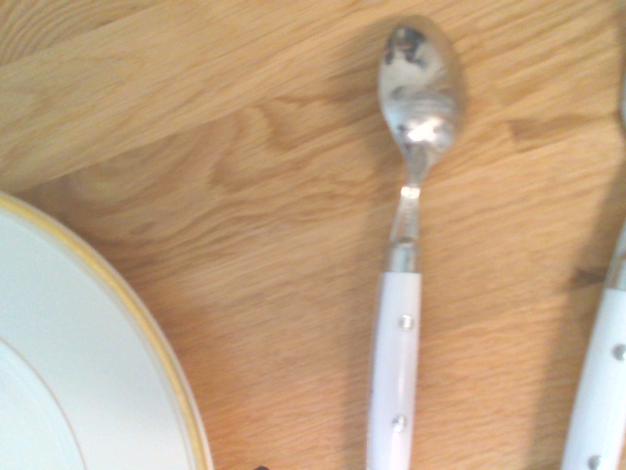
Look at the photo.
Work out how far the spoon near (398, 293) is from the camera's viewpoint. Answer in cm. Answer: It's roughly 18.9 centimeters from the lens.
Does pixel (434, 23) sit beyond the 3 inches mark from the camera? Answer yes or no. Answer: Yes.
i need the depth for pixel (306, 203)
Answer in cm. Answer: The depth is 20.9 centimeters.
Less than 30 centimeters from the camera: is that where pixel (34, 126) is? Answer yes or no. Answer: Yes.
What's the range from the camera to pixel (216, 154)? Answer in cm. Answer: Estimated at 21.5 centimeters.
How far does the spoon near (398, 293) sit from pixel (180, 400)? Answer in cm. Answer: Around 7.6 centimeters, point to point.
